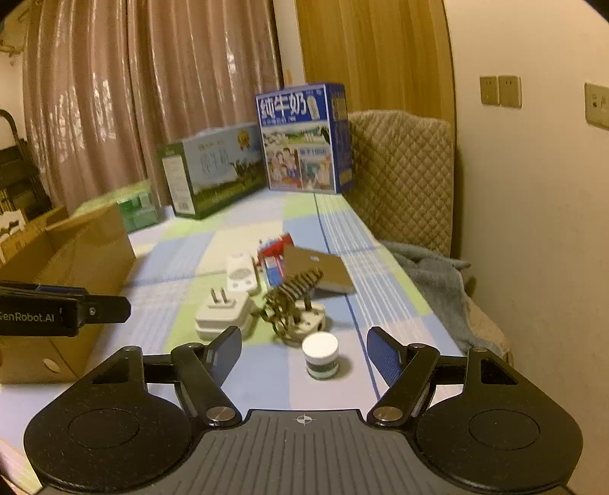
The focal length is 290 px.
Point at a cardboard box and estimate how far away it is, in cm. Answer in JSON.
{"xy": [303, 121], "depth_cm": 63.6}
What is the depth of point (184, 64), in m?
1.241
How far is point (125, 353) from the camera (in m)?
0.076
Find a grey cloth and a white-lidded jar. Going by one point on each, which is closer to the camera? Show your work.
Grey cloth: at (434, 273), depth: about 72.1 cm
White-lidded jar: at (320, 346), depth: about 23.7 cm
Compare the depths: 23.7 < 72.1
Closer to the camera: white-lidded jar
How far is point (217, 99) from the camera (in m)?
1.364
